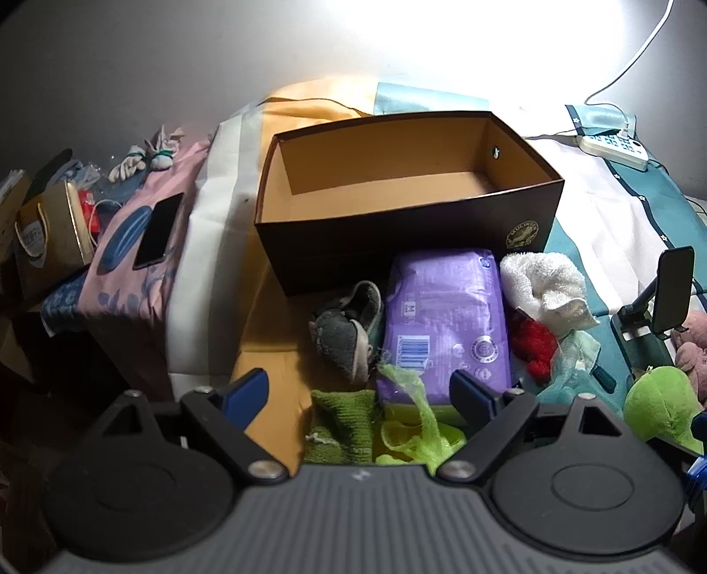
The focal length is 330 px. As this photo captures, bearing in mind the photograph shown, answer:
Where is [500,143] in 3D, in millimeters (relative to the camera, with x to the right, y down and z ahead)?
(196, -216, 411)

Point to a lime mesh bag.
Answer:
(431, 441)

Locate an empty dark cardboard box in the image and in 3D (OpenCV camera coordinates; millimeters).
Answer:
[398, 234], at (31, -54, 297)

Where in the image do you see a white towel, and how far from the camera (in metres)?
(544, 283), 0.273 metres

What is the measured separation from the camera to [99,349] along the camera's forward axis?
51.6 centimetres

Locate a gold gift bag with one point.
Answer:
[49, 239]

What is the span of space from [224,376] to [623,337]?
0.470 meters

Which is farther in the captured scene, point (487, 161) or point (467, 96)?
point (467, 96)

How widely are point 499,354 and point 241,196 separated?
430 millimetres

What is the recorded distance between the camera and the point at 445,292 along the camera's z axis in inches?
10.73

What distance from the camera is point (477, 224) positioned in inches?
11.87

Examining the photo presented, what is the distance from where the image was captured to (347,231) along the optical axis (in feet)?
0.944

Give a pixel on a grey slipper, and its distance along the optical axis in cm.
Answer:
[349,331], 28.9 cm

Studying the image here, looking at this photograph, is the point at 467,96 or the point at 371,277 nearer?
the point at 371,277

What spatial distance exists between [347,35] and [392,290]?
0.546m

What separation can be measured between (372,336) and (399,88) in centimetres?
53.1

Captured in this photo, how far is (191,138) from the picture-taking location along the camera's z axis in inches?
26.38

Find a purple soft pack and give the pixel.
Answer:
(446, 322)

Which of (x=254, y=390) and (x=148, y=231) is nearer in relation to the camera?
(x=254, y=390)

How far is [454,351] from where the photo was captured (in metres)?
0.246

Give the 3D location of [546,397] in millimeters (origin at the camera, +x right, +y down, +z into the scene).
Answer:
(134, 76, 207)

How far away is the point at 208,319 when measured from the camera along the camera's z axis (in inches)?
15.15

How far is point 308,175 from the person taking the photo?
1.532 ft
